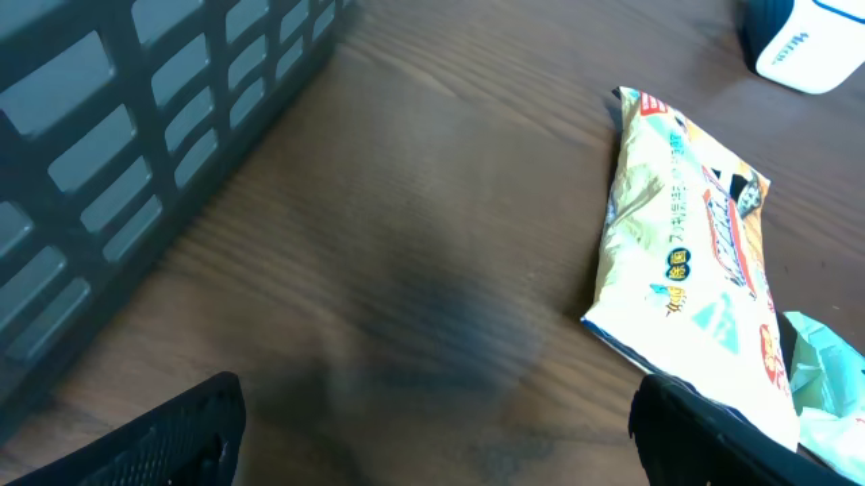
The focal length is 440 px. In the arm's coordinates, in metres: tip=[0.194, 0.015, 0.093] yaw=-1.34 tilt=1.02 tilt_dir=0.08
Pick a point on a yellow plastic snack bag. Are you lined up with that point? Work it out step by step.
Yellow plastic snack bag: pixel (683, 309)
Where the gripper would land, going straight down: (369, 449)
Offset right in the image ≈ 0.133 m
Offset up in the image ≈ 0.059 m
Image right, in the arm's axes = (cos(yaw), sin(yaw)) = (cos(-1.34), sin(-1.34)) = (0.229, -0.973)
Image up, in the arm's axes = (-sin(yaw), cos(yaw)) = (0.973, 0.229)
Move = offset right × image right + offset up × image up = 0.133 × (0.229, -0.973) + 0.059 × (0.973, 0.229) = (0.088, -0.116) m
Goal = tip + move = (0.194, 0.015) + (0.088, -0.116) = (0.282, -0.101) m
Length of the move = √(0.088² + (-0.116)²) = 0.146 m
Lined up (within 0.02 m)? 0.146 ≥ 0.02, so no
